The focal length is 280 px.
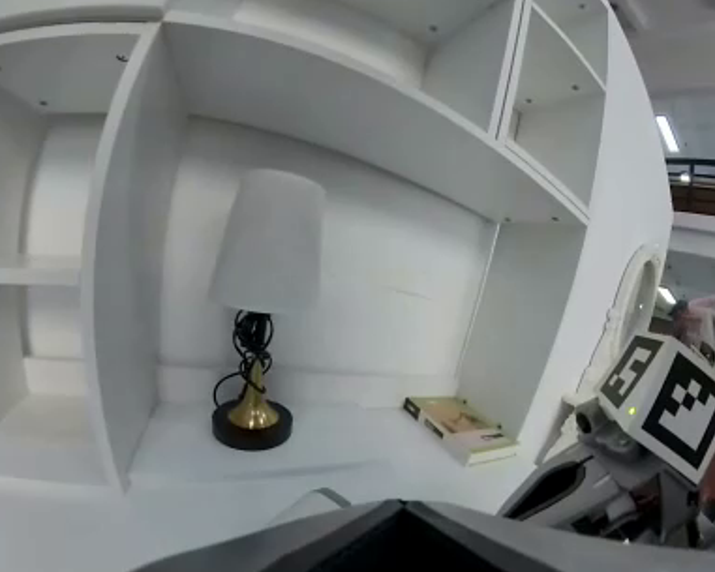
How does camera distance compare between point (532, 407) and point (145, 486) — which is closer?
point (145, 486)

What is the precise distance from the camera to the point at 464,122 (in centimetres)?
33.3

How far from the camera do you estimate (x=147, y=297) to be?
0.381 metres

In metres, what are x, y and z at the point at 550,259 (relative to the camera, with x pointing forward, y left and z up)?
(0.522, -0.396, 0.074)

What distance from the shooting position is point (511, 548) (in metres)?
0.042

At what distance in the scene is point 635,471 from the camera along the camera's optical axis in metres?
0.095

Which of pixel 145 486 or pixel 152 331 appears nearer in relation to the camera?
pixel 145 486

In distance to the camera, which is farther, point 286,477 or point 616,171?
point 616,171

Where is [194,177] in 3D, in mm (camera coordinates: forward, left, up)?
(453, 268, 188)

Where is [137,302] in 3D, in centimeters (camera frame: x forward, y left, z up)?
(34.2, 29.3, -0.8)

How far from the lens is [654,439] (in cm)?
8.4

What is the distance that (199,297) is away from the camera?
47.4 cm

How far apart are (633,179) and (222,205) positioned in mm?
1562

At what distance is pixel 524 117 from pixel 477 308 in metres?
0.520

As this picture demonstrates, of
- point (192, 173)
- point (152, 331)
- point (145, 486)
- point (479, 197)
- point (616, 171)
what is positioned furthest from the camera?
point (616, 171)

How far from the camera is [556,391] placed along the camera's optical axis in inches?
36.12

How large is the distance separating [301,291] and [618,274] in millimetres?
1390

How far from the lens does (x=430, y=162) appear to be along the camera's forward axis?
18.43 inches

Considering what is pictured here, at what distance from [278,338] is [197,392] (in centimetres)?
17.9

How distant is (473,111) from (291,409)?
588mm

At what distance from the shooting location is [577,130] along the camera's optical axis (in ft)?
1.622

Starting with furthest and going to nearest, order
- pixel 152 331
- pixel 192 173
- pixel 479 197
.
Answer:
pixel 479 197 > pixel 192 173 > pixel 152 331

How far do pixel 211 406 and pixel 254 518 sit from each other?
0.256m
